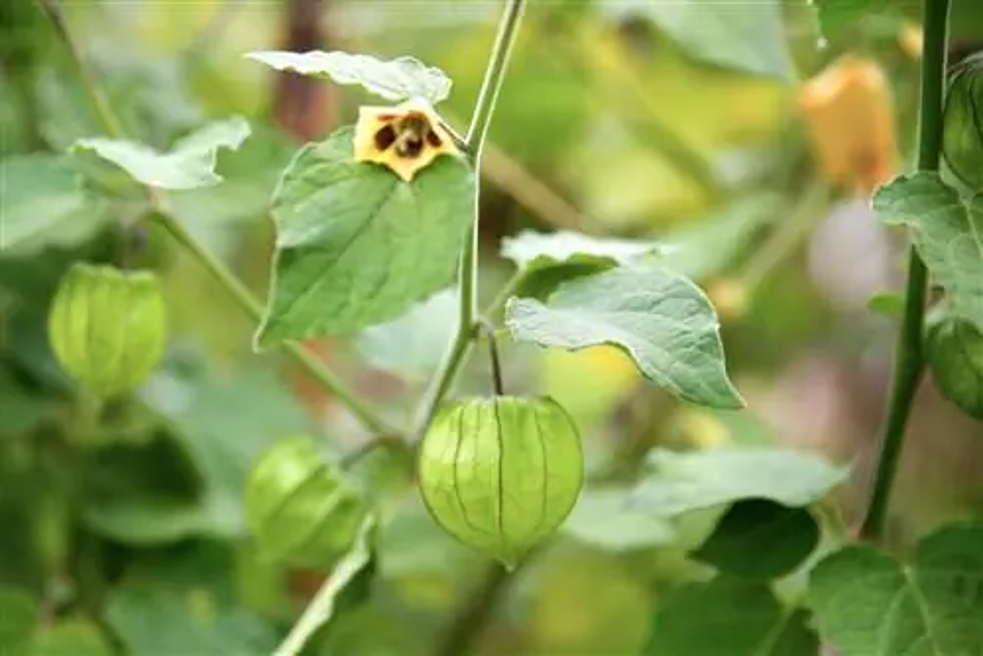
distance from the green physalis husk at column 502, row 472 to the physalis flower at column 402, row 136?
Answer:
Roughly 0.068 m
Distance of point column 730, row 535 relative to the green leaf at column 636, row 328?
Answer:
Roughly 0.089 m
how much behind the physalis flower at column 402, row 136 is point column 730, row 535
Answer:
Roughly 0.078 m
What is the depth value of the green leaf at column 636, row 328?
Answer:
Roughly 0.467 m
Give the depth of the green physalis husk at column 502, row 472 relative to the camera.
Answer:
Roughly 0.473 m
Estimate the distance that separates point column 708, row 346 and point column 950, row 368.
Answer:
Roughly 0.069 m
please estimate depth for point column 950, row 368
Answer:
Roughly 0.500 m
